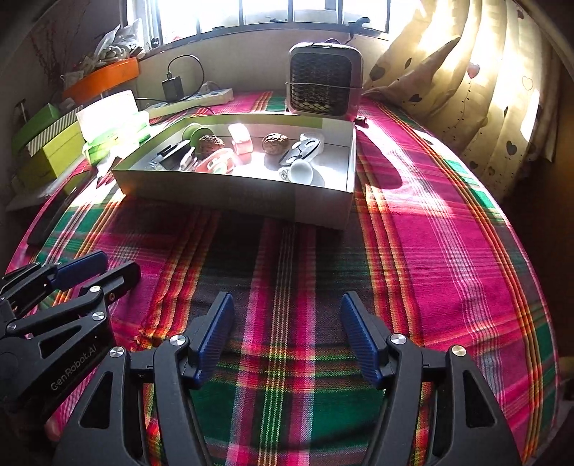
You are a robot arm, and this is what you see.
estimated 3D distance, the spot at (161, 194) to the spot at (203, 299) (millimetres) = 117
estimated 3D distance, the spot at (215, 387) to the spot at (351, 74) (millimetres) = 361
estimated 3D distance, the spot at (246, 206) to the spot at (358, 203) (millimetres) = 94
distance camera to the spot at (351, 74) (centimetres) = 23
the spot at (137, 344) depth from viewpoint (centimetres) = 10
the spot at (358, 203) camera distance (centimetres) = 18
